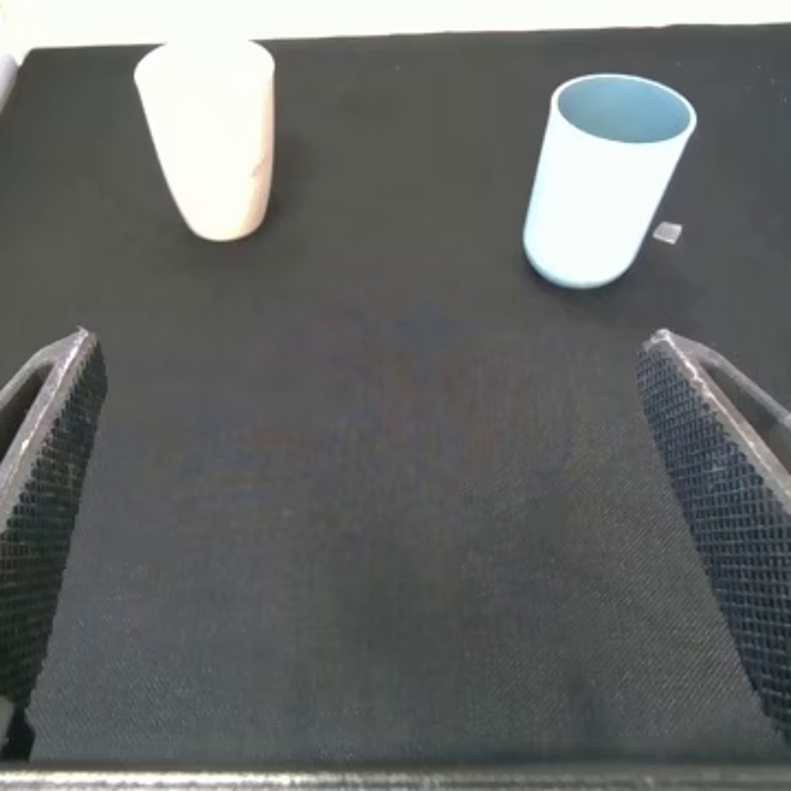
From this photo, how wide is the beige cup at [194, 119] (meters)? about 0.068 m
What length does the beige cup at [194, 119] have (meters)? about 0.115 m
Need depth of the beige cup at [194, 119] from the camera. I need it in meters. about 0.386 m
